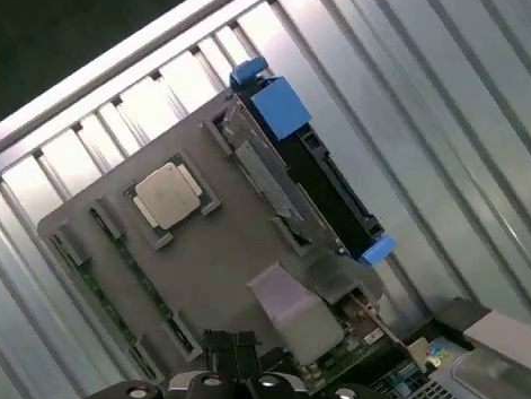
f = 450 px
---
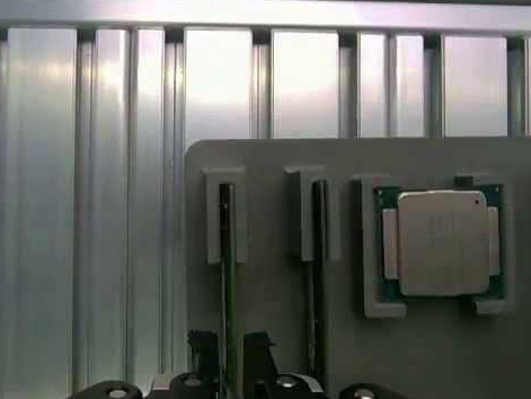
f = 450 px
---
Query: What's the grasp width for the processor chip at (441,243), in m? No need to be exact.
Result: 0.04
